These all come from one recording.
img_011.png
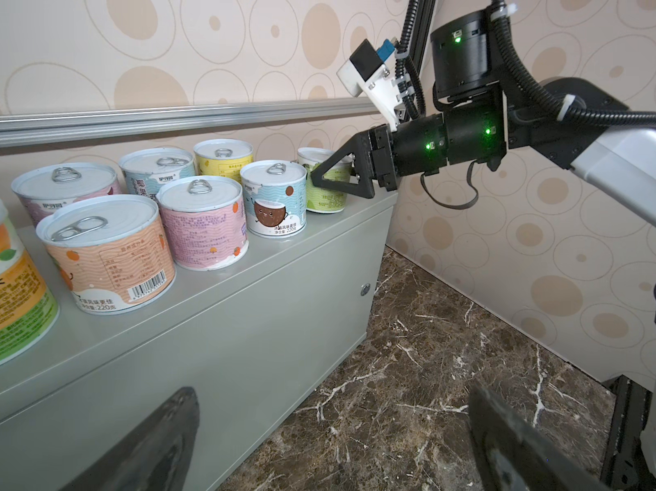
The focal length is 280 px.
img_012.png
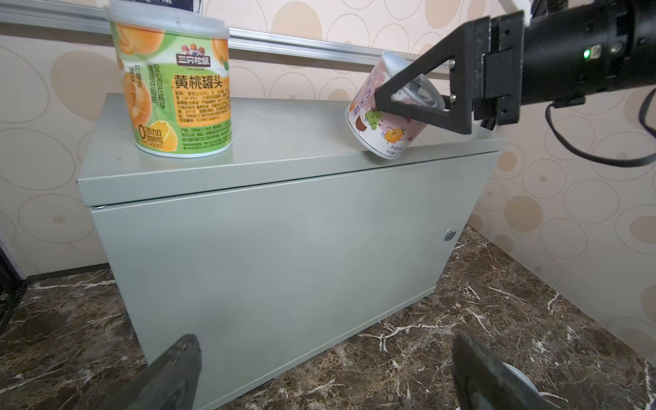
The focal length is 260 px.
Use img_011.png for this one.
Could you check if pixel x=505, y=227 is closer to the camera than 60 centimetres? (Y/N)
N.
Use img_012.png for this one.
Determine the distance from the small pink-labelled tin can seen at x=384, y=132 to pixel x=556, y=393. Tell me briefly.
About 55.6 centimetres, straight-line.
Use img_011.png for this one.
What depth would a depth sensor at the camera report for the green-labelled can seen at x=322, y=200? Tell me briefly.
Approximately 35.3 centimetres.
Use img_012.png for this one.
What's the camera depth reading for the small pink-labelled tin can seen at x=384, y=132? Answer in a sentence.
It's roughly 24.0 centimetres from the lens.
